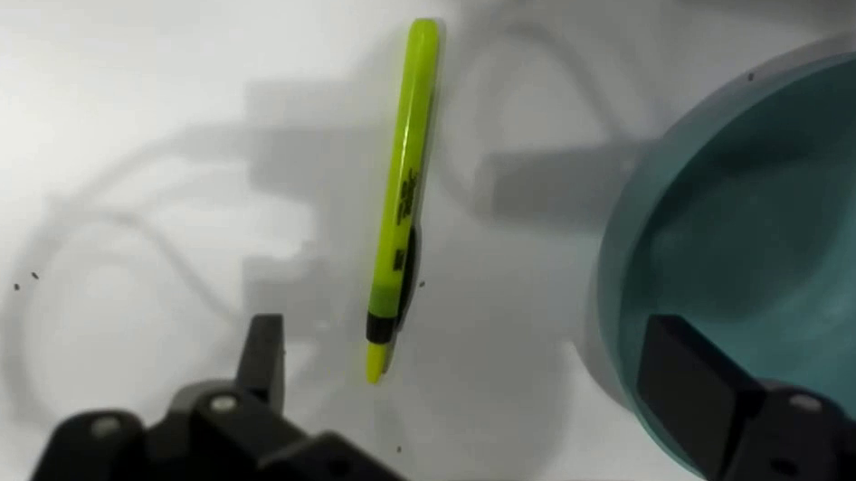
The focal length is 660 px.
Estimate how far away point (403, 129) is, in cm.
26.2
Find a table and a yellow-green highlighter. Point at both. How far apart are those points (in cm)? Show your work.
Table: pixel (49, 118), depth ~ 26.7 cm
Yellow-green highlighter: pixel (404, 171), depth ~ 26.4 cm
Offset in the image plane ~ 14.4 cm
Depth offset = 26.7 - 26.4 = 0.3 cm
Straight-line distance = sqrt(offset in the image plane**2 + depth offset**2) = sqrt(14.4**2 + 0.3**2) = 14.4 cm
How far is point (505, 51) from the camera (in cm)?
26.3
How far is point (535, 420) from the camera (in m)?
0.316
